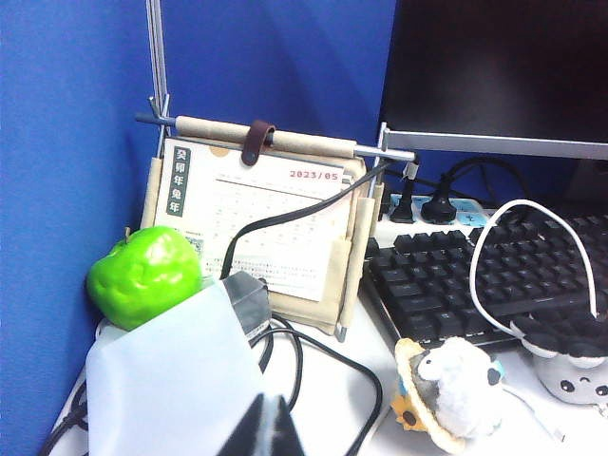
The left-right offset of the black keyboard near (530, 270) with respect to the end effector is 21.4 cm to the right.
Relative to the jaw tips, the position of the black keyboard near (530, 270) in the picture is higher.
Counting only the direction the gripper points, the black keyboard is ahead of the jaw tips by 27.9 cm.
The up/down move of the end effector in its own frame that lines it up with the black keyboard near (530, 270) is 15.4 cm down.
